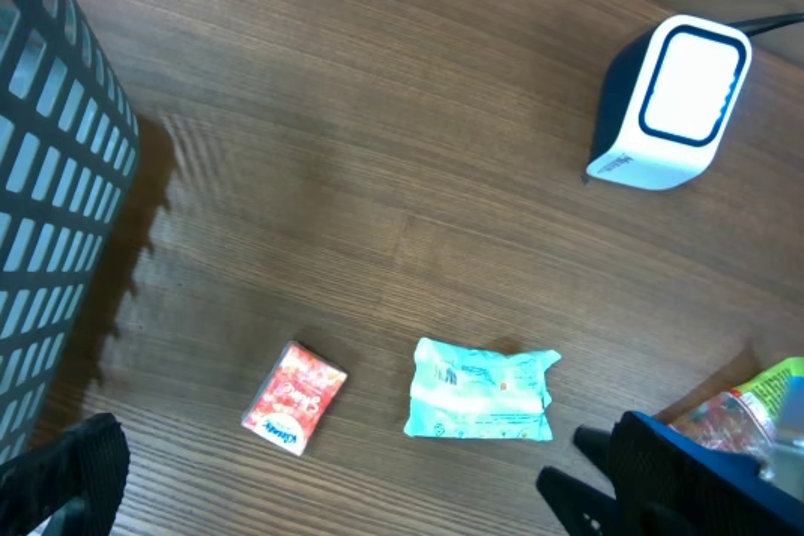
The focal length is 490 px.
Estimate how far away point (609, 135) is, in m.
0.415
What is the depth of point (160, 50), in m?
0.401
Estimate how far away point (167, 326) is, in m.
0.390
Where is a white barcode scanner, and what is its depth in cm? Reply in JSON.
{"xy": [678, 71], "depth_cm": 38.2}
